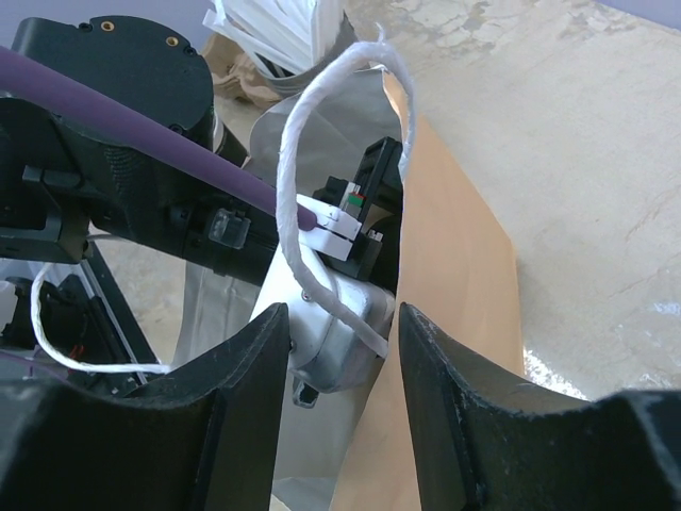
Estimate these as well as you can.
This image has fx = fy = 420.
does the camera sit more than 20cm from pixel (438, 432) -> No
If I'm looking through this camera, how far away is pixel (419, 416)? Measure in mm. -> 106mm
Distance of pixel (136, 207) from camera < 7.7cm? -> No
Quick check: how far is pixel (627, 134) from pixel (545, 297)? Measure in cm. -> 19.1cm
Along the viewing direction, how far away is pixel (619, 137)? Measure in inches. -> 16.8in
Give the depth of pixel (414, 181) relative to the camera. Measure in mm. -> 196mm
